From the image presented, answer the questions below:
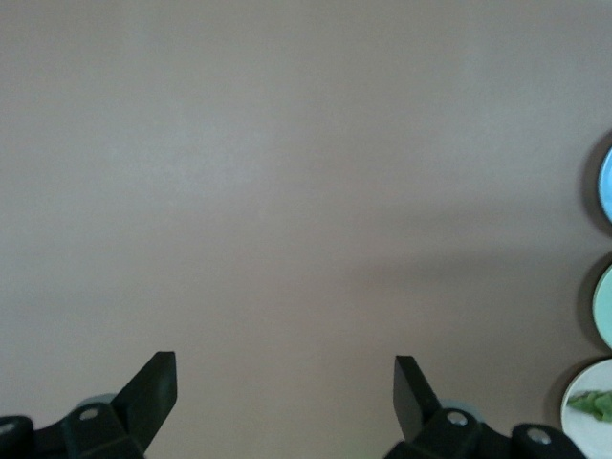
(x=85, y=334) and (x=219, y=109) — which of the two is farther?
(x=85, y=334)

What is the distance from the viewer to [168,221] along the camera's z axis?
2.010 ft

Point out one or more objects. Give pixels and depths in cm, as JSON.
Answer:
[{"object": "lettuce", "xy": [595, 404], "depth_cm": 61.5}]

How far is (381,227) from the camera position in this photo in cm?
60.7

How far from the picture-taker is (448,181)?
59.4 cm

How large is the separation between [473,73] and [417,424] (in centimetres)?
59.3

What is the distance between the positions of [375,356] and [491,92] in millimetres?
469

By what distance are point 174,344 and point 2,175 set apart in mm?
400

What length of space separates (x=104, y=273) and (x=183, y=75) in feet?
1.161

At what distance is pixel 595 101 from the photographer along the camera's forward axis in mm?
573

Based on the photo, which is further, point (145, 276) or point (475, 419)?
point (145, 276)

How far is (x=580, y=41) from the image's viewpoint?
56.3cm

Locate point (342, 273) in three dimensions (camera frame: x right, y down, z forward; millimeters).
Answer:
(56, 66, 618)

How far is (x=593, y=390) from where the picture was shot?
623 mm

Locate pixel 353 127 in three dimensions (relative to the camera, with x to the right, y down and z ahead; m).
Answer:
(0.070, -0.168, 0.586)

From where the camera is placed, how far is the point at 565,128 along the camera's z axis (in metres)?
0.579

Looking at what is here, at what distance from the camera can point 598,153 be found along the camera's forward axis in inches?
22.98

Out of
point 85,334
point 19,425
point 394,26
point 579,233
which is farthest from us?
point 85,334
